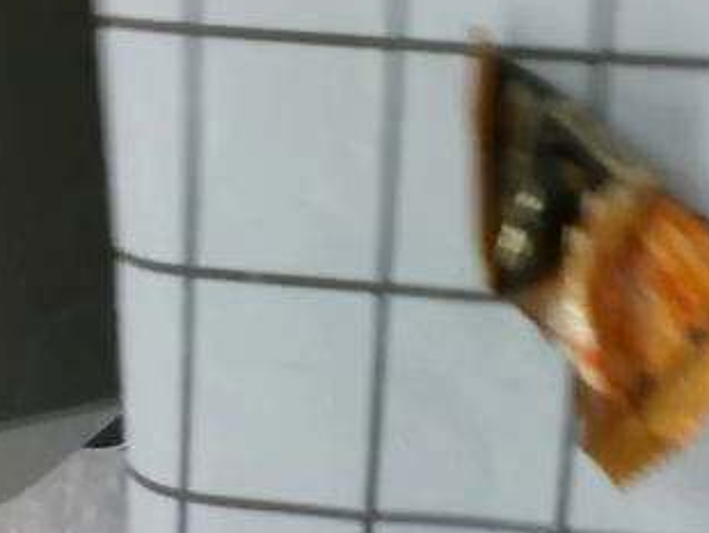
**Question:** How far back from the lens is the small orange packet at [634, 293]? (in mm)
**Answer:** The depth is 269 mm.

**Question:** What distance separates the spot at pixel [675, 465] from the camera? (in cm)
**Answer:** Around 29 cm.

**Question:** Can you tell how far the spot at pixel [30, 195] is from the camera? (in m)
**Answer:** Around 0.56 m.

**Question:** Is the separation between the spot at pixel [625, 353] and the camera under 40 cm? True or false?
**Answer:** True.

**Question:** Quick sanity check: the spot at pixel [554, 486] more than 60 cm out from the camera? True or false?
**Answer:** False.

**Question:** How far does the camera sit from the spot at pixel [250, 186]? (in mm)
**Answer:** Maybe 297 mm.

